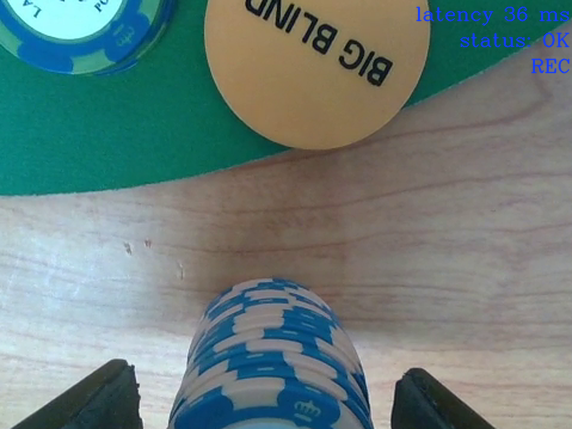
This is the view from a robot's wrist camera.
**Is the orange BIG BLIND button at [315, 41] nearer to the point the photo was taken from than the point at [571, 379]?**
yes

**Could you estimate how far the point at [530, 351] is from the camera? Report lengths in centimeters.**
13.0 cm

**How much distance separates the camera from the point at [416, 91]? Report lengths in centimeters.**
10.9 cm

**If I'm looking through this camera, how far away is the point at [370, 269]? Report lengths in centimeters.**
12.2 cm

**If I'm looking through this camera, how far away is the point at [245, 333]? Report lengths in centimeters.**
9.0 cm

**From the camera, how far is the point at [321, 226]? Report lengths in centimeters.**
11.9 cm

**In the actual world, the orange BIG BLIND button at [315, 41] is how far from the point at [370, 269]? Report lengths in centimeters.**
5.8 cm

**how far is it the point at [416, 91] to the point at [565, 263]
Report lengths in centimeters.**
6.1 cm

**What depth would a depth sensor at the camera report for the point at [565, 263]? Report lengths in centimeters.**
12.4 cm

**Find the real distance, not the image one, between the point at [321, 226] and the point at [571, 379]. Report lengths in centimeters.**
8.4 cm

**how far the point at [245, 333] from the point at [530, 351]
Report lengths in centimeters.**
8.6 cm

